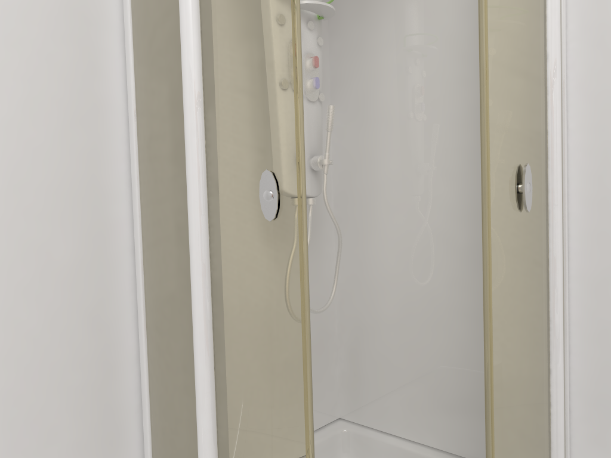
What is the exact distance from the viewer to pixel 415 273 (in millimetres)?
1843

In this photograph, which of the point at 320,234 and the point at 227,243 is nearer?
the point at 227,243

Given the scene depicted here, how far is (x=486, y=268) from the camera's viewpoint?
45.1 inches

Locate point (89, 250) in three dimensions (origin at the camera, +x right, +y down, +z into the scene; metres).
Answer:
(-0.56, 0.06, 1.38)

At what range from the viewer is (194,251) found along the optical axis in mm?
1193

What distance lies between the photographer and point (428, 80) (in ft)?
5.80

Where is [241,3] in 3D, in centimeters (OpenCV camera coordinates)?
(-14, -48, 112)

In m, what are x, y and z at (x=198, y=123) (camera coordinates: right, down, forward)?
(-0.24, -0.23, 1.18)

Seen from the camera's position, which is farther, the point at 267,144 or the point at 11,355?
the point at 11,355

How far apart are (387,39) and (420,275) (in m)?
0.84

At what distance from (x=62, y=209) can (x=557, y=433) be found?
53.5 inches

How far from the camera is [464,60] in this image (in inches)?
66.1

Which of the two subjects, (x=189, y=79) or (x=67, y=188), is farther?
(x=67, y=188)

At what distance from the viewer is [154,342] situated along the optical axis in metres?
1.38

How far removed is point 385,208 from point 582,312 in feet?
2.35

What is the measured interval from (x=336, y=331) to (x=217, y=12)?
132 centimetres

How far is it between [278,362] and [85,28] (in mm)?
978

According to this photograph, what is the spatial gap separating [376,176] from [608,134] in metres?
0.75

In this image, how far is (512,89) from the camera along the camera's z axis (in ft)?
3.84

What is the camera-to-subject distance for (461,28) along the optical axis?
66.1 inches

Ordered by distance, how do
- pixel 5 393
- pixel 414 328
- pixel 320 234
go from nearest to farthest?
1. pixel 5 393
2. pixel 414 328
3. pixel 320 234

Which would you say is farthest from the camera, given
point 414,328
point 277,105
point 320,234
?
point 320,234

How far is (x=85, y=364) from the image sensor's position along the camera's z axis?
1.37m
